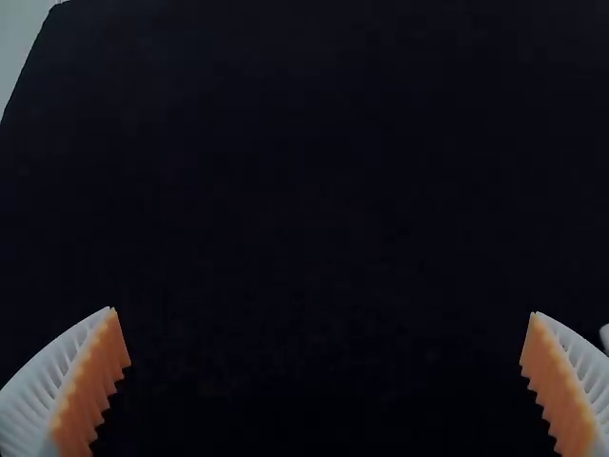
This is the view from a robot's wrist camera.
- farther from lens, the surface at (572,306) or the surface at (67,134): The surface at (67,134).
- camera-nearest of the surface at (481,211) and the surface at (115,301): The surface at (115,301).
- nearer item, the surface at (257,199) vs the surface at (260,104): The surface at (257,199).
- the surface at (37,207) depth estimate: 29.4 cm.
